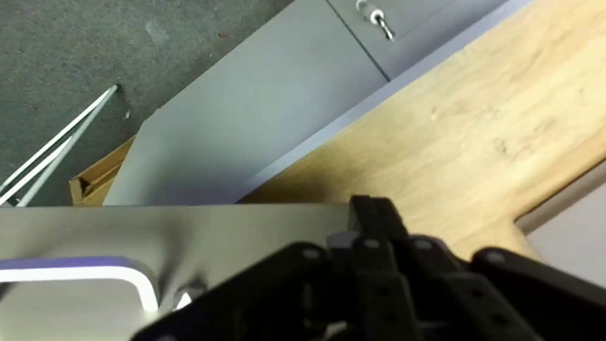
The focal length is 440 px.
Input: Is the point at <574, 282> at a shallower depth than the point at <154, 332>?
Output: No
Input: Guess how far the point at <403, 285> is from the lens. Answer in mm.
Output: 100
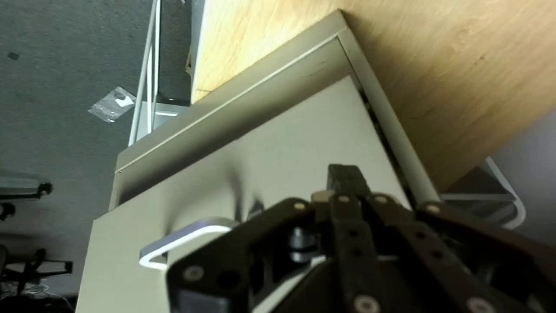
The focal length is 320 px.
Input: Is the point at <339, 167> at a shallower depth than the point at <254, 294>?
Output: No
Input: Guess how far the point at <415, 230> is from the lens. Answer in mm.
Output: 99
